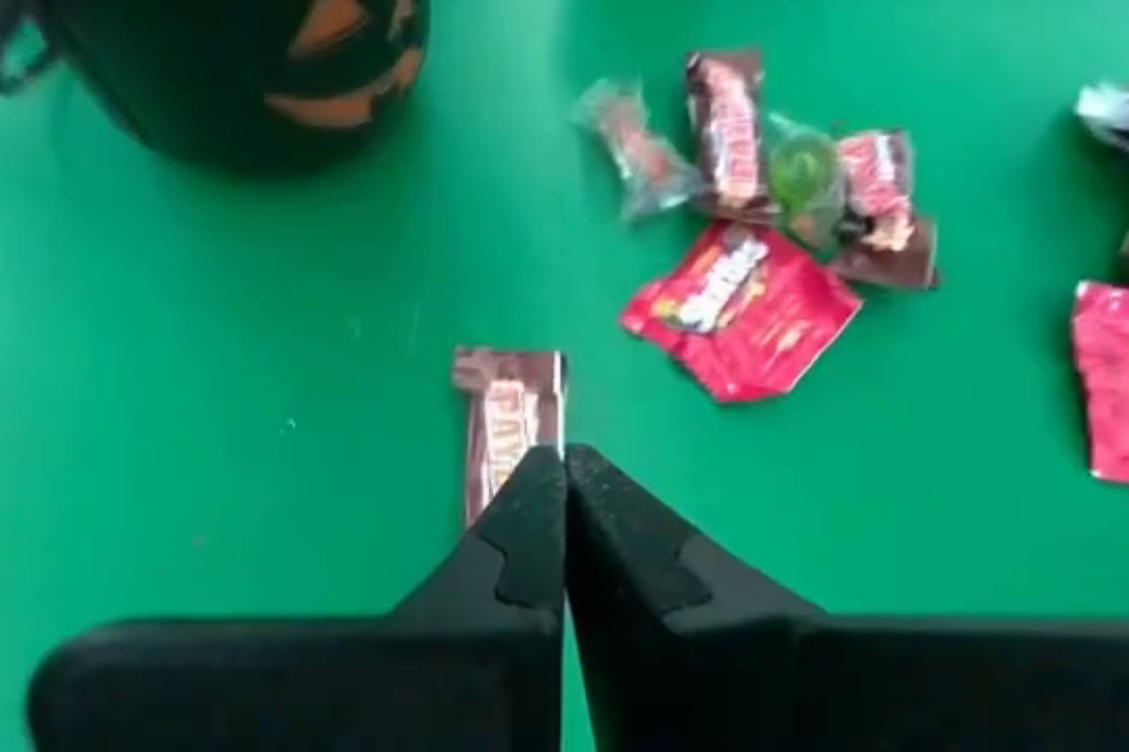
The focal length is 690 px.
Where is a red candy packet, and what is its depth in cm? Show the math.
Pixel: (751, 310)
Edges: (681, 264), (810, 364)
Apparent span = √((810 - 681)² + (364 - 264)²) = 163 px
True span ≈ 6.5 cm
Depth = focal length × true span / apparent span = 690 × 6.5 / 163 = 27.5 cm
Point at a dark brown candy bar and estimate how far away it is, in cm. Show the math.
Pixel: (515, 385)
Edges: (469, 436), (561, 436)
Apparent span = 561 - 469 = 92 px
True span ≈ 3.5 cm
Depth = focal length × true span / apparent span = 690 × 3.5 / 92 = 26.2 cm
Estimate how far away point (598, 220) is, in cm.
30.0
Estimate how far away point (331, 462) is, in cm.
25.5
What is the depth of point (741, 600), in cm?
6.2
